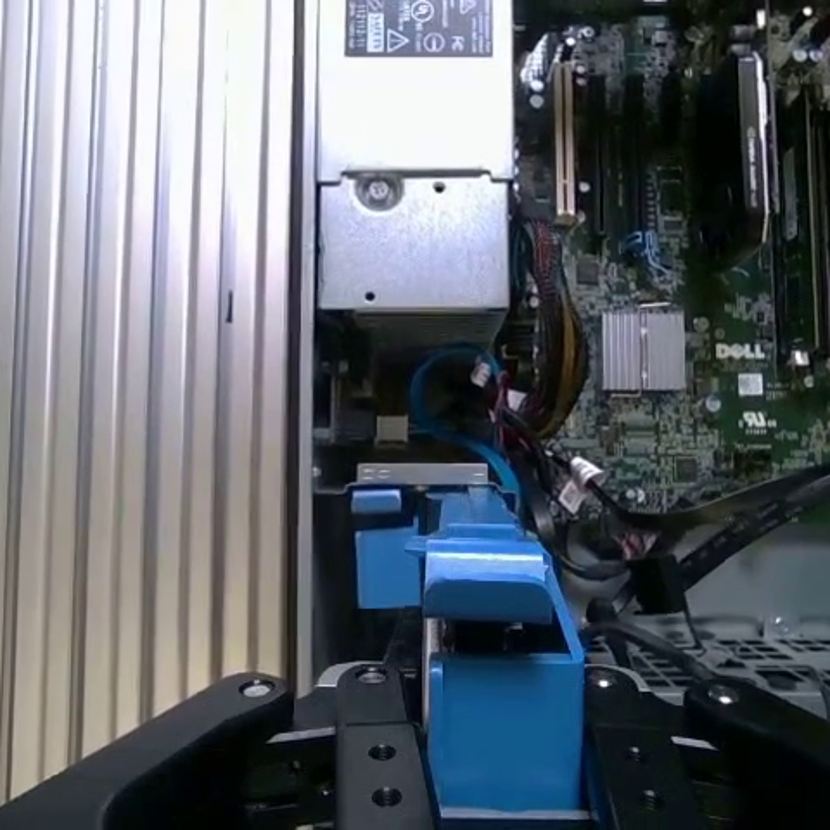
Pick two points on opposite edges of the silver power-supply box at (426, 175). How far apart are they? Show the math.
Physical span ≈ 6.4 cm
Edges: (319, 175), (512, 175)
Span in pixels = 512 - 319 = 193 px
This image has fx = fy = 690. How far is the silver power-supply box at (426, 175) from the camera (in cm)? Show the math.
Depth = focal length × physical span / span in pixels = 690 × 6.4 / 193 = 22.9 cm
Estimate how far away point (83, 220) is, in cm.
39.5
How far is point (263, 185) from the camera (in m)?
0.399
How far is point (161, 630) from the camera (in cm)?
37.8
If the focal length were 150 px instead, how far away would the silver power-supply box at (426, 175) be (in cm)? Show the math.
Depth = focal length × physical span / span in pixels = 150 × 6.4 / 193 = 5.0 cm
